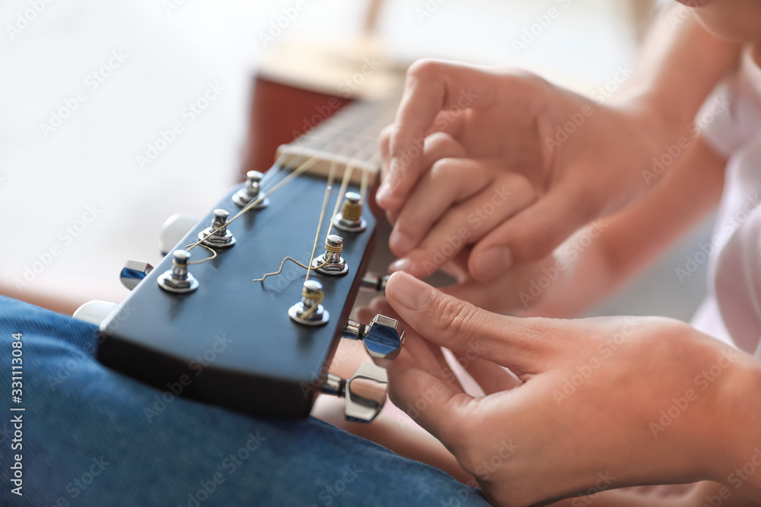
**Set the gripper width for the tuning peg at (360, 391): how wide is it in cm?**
1.9

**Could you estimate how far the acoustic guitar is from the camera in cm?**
31.8

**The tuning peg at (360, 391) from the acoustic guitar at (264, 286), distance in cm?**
5.7

